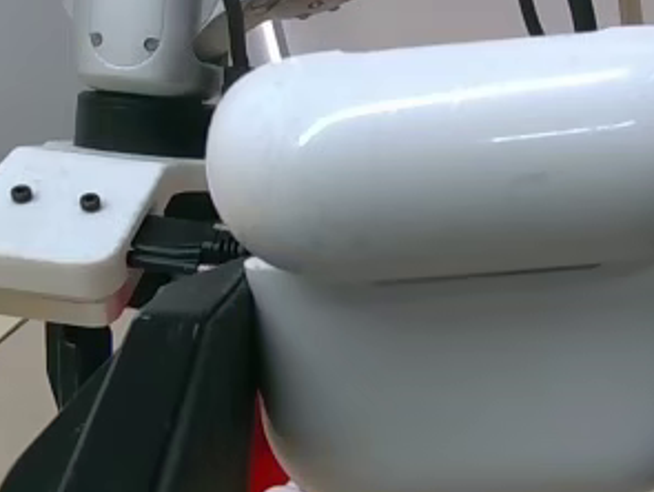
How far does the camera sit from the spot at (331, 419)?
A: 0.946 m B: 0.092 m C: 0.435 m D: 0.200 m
B
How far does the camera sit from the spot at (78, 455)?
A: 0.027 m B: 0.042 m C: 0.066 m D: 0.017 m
C
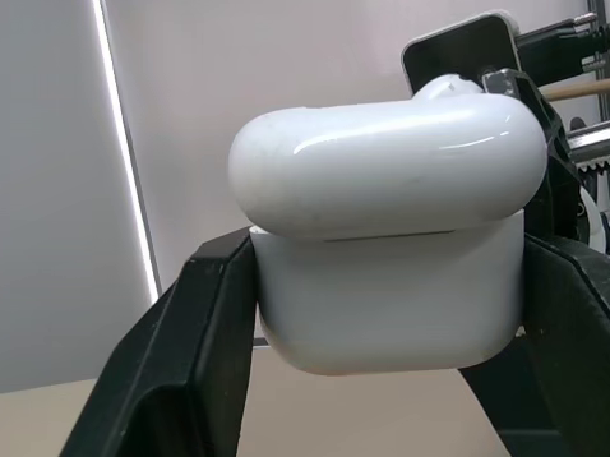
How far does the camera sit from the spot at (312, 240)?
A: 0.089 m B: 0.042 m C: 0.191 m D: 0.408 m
A
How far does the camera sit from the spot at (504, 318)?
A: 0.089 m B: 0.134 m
A
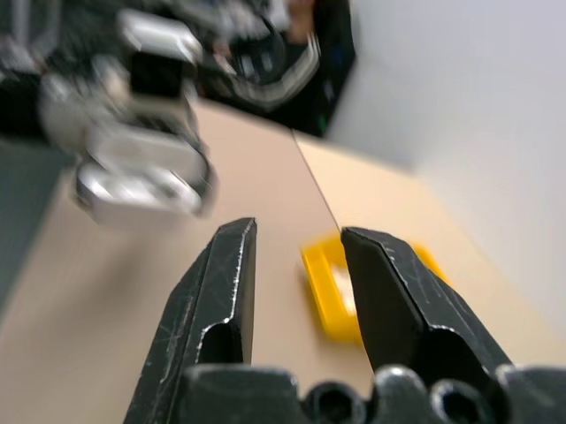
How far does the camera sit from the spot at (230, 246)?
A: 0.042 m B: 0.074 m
B
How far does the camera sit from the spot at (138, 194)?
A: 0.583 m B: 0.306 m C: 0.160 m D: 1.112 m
C
